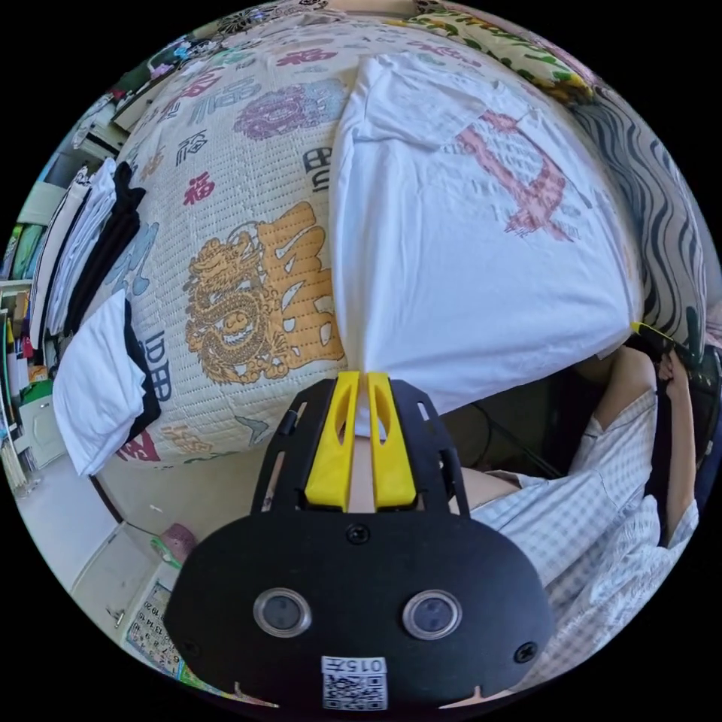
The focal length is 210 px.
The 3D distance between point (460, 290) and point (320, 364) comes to 0.168 metres.
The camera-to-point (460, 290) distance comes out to 0.207 metres.
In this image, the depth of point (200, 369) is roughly 0.200 metres.
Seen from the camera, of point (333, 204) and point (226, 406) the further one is point (226, 406).
